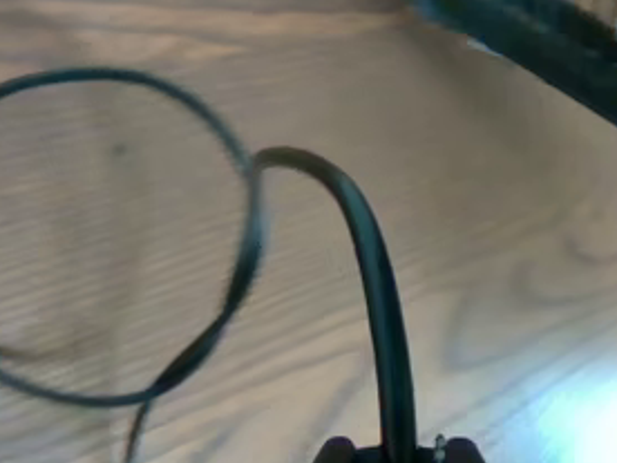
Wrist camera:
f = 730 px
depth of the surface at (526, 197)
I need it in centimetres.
53.9 centimetres.
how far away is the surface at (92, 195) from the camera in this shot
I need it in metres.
0.340 metres.
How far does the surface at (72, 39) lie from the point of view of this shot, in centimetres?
34.9 centimetres.
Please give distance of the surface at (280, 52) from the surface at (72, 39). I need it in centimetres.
11.8 centimetres.
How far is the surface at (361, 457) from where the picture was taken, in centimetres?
8.7 centimetres.
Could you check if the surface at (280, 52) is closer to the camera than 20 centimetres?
No.
